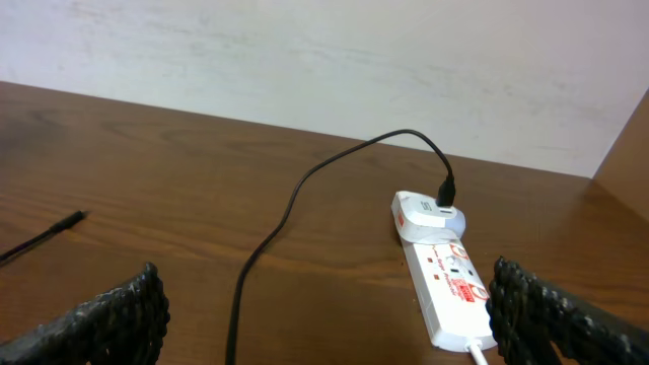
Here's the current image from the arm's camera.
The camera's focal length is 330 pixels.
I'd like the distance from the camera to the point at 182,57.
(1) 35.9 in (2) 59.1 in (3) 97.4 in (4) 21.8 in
4
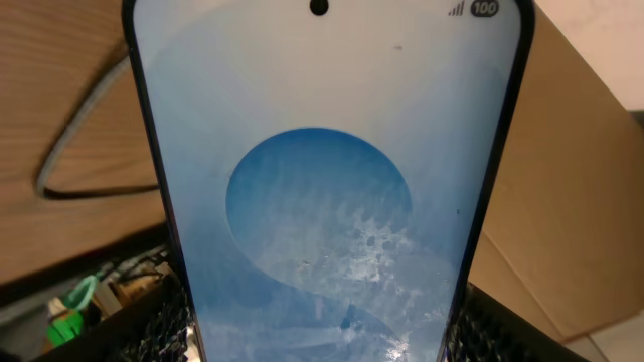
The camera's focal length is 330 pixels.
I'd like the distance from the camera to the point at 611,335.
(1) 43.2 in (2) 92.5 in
2
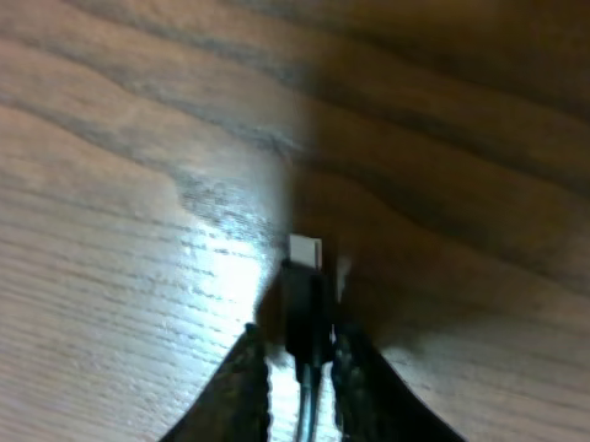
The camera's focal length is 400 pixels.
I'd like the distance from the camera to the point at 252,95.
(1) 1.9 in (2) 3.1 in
2
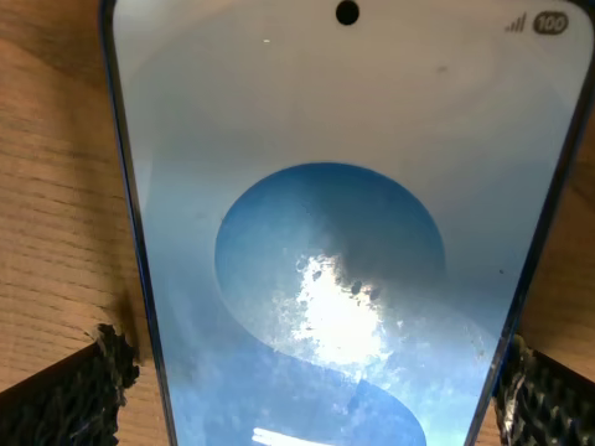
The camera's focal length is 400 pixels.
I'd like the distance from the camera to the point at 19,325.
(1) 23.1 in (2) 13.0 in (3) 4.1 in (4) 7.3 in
3
